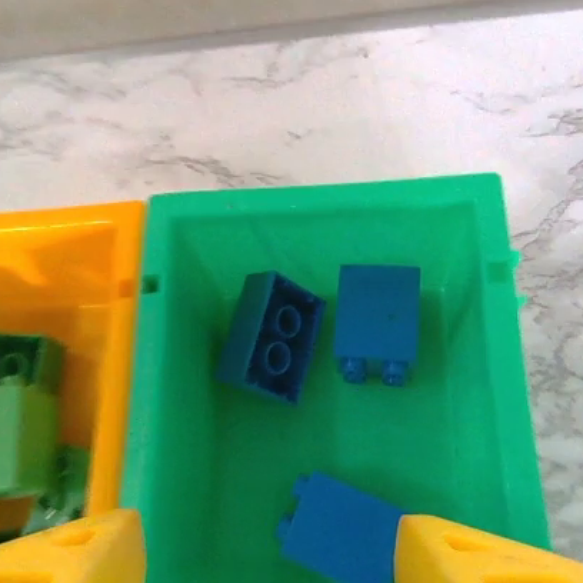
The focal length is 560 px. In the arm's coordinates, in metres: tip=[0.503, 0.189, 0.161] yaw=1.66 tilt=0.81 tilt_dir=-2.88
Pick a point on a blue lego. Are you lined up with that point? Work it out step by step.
Blue lego: pixel (342, 530)
Going straight down, the gripper lands at: (329, 539)
Gap right in the picture ≈ 0.004 m
Gap up in the picture ≈ 0.003 m
Picture right, in the arm's axes = (cos(yaw), sin(yaw)) = (cos(1.66), sin(1.66)) = (-0.089, 0.996)
Picture up, in the arm's axes = (-sin(yaw), cos(yaw)) = (-0.996, -0.089)
Move = gap right × picture right + gap up × picture up = 0.004 × (-0.089, 0.996) + 0.003 × (-0.996, -0.089) = (-0.003, 0.004) m
Target = tip + move = (0.503, 0.189) + (-0.003, 0.004) = (0.500, 0.193) m
Length of the move = √((-0.003)² + 0.004²) = 0.005 m
Lined up (within 0.02 m)? 0.005 < 0.02, so yes
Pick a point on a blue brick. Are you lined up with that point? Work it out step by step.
Blue brick: pixel (376, 335)
Going straight down, the gripper lands at: (329, 539)
Gap right in the picture ≈ 0.021 m
Gap up in the picture ≈ 0.072 m
Picture right, in the arm's axes = (cos(yaw), sin(yaw)) = (cos(1.66), sin(1.66)) = (-0.089, 0.996)
Picture up, in the arm's axes = (-sin(yaw), cos(yaw)) = (-0.996, -0.089)
Move = gap right × picture right + gap up × picture up = 0.021 × (-0.089, 0.996) + 0.072 × (-0.996, -0.089) = (-0.074, 0.015) m
Target = tip + move = (0.503, 0.189) + (-0.074, 0.015) = (0.429, 0.204) m
Length of the move = √((-0.074)² + 0.015²) = 0.076 m
Lined up (within 0.02 m)? 0.076 ≥ 0.02, so no
